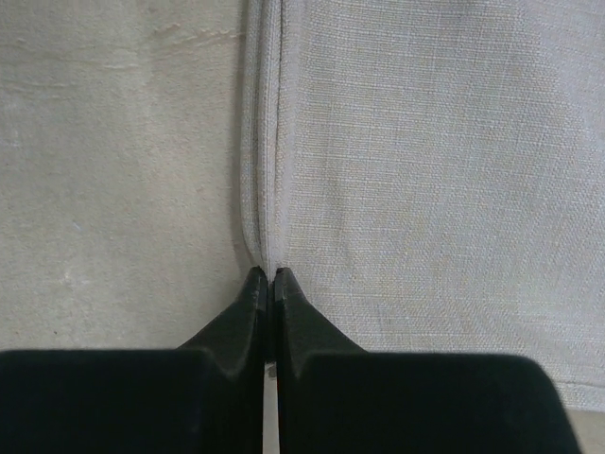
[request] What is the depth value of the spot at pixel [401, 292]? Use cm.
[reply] The spot at pixel [401, 292] sits about 16 cm away.
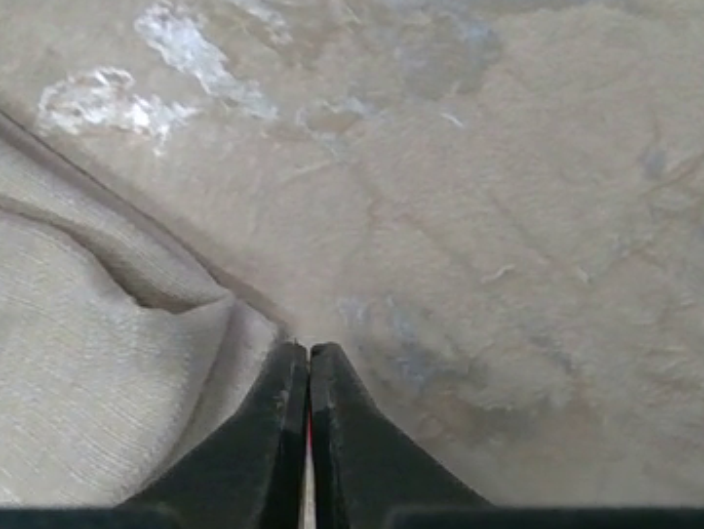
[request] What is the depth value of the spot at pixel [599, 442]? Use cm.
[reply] The spot at pixel [599, 442] sits about 16 cm away.
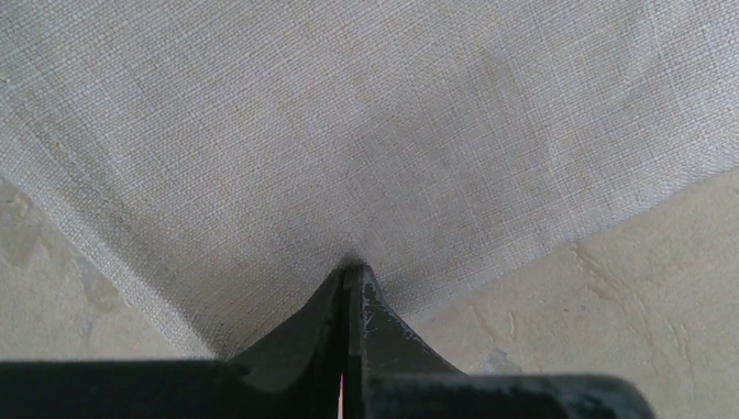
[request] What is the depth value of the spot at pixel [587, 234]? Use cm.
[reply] The spot at pixel [587, 234] sits about 15 cm away.
